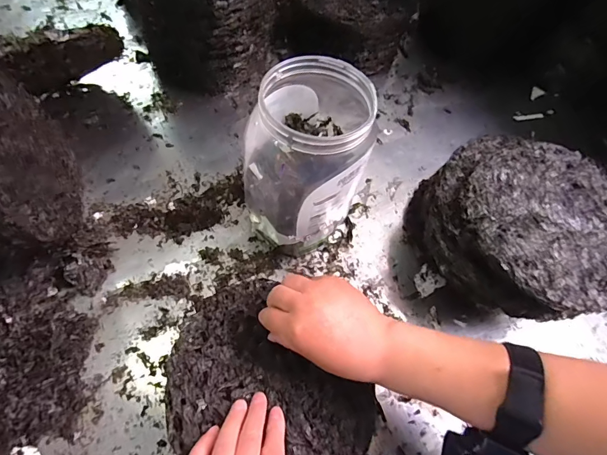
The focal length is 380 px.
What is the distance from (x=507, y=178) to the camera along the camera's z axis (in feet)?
1.434

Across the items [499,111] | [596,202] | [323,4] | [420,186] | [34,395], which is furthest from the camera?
[499,111]

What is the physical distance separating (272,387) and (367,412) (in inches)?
3.65

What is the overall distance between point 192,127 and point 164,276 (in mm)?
248

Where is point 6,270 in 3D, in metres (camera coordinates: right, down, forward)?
(-0.336, 0.048, 0.421)

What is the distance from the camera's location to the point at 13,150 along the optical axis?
392 mm

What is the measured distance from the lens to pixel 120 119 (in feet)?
1.894

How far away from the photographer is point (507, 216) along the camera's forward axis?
1.372ft

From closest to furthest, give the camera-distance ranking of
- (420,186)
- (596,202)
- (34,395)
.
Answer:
(34,395) < (596,202) < (420,186)

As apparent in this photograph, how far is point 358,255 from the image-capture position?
0.509 metres

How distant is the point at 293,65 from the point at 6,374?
0.428 metres

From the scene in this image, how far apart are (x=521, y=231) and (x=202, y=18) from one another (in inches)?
18.68

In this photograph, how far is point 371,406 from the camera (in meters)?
0.373

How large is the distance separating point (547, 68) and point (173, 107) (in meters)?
0.660

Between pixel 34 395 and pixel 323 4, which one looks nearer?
pixel 34 395

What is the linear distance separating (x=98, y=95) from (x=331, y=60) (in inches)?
17.19

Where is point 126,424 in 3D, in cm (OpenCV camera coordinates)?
(-17.8, 19.7, 38.6)

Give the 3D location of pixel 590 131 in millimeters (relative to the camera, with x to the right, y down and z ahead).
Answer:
(472, -159, 638)

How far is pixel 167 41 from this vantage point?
0.549 m

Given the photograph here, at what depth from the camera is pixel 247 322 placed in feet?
1.291

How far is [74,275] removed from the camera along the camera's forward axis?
434 mm

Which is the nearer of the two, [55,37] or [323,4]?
[55,37]

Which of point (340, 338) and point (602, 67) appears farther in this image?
point (602, 67)
